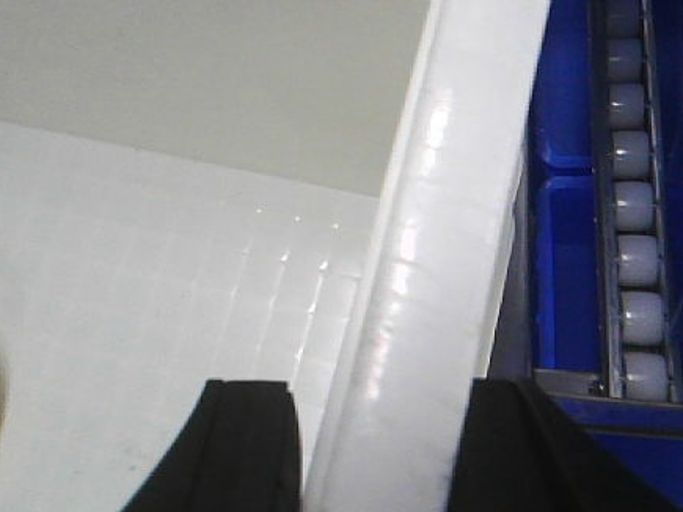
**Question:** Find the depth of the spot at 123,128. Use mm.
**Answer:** About 339 mm from the camera.

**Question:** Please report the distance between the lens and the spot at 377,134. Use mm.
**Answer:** 284 mm from the camera.

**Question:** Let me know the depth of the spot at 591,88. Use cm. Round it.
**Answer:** 49 cm or so.

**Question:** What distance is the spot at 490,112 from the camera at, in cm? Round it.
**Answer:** Its depth is about 11 cm.

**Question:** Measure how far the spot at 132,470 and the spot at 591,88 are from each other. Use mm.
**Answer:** Approximately 358 mm.

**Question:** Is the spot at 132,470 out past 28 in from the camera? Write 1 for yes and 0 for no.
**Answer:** 0

